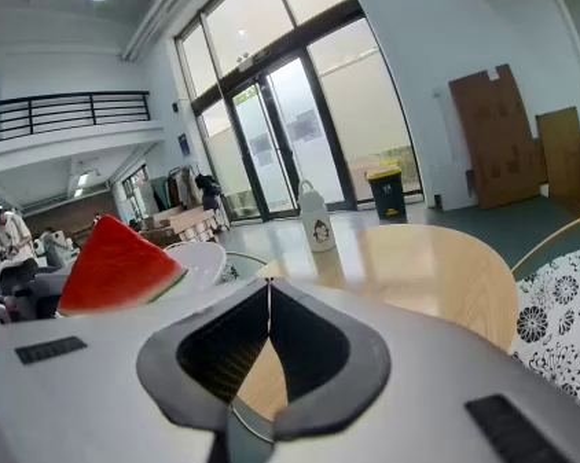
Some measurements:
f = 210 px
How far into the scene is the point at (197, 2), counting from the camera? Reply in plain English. The image puts the point at (197, 2) at a depth of 2.03 m.
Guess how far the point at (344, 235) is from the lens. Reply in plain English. The distance between the lens and the point at (344, 235) is 0.66 m.
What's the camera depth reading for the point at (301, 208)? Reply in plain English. The image puts the point at (301, 208) at a depth of 0.59 m.
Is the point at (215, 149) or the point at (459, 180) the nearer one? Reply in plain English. Of the point at (215, 149) and the point at (459, 180), the lower depth value goes to the point at (459, 180).
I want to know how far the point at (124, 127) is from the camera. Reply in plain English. The camera is separated from the point at (124, 127) by 3.03 m.
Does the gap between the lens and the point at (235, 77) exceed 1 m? yes
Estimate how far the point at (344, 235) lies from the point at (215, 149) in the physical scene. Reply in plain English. The estimated distance from the point at (344, 235) to the point at (215, 149) is 3.69 m.
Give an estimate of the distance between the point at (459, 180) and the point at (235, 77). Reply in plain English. The straight-line distance between the point at (459, 180) and the point at (235, 77) is 3.37 m.
